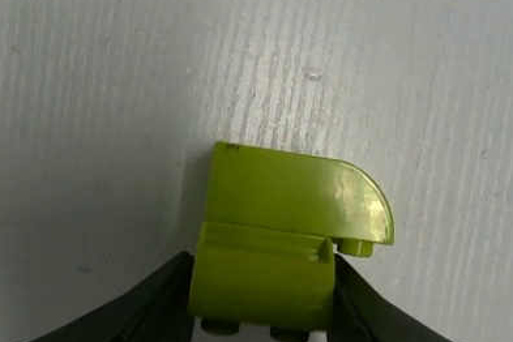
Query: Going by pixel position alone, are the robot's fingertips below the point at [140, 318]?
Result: No.
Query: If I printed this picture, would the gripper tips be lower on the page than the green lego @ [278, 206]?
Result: Yes.
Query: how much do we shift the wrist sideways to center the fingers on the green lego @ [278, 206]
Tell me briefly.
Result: Best guess: 6 mm to the right.
